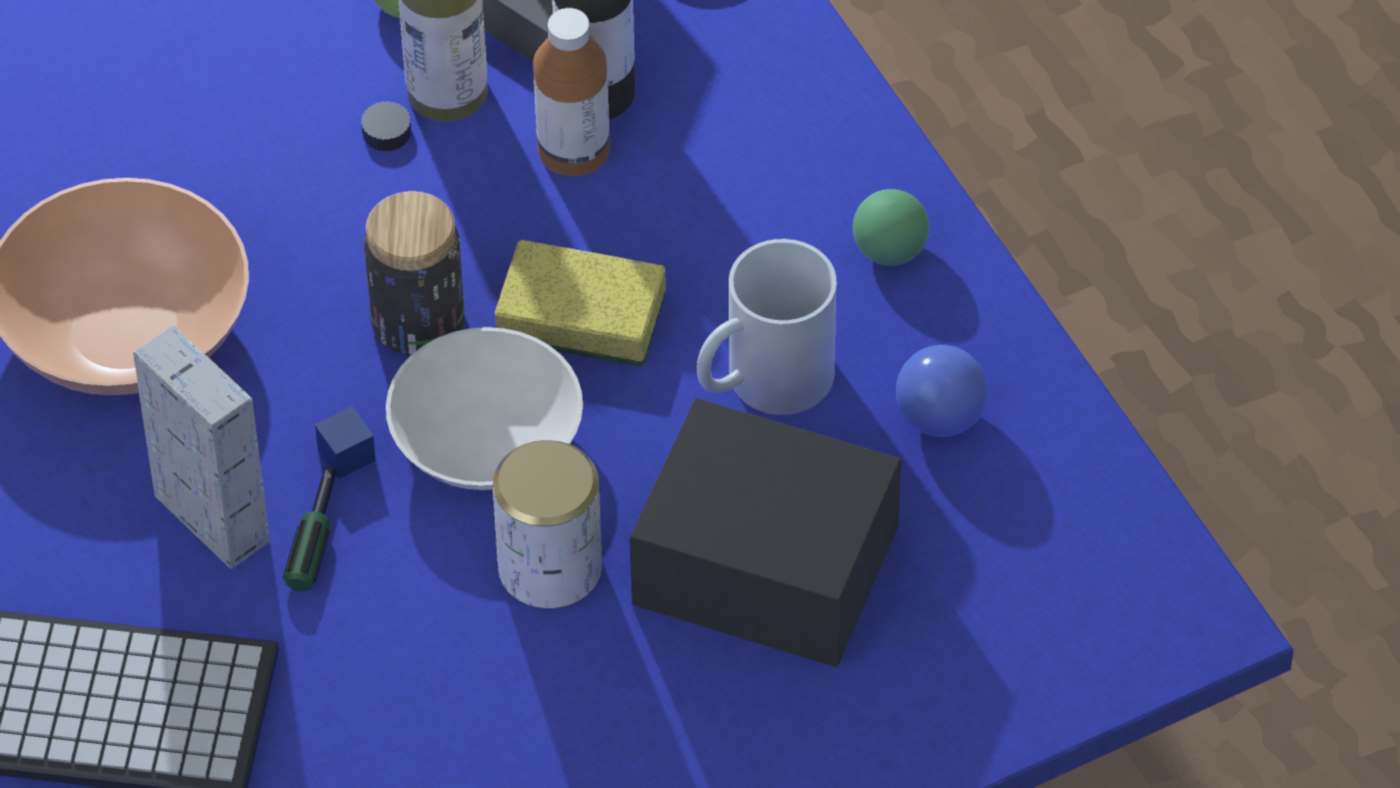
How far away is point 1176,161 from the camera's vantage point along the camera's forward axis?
515.1 centimetres

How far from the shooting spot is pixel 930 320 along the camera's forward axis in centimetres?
394.1

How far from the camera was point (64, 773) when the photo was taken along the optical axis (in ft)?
12.12

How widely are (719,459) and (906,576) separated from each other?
0.16 meters

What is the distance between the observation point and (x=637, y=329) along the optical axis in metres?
3.90

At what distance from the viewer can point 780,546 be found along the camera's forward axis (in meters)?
3.72

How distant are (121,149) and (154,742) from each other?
1.806 ft

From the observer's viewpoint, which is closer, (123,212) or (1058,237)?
(123,212)

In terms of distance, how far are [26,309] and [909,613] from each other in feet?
2.28

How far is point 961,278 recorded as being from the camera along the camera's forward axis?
3.96m

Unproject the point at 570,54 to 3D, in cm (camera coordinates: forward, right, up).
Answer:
(393.2, -9.6, 25.1)

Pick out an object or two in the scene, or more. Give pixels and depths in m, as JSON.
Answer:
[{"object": "screwdriver", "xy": [310, 539], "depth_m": 3.798}, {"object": "box", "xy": [765, 532], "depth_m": 3.723}]

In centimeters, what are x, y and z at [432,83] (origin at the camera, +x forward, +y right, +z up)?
(402.4, -20.2, 23.5)

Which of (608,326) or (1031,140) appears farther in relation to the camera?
(1031,140)

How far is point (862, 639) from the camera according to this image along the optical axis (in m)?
3.77

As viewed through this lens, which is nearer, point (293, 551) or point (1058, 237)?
point (293, 551)

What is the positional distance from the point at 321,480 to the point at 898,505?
1.366 ft

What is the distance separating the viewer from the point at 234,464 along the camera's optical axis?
146.63 inches
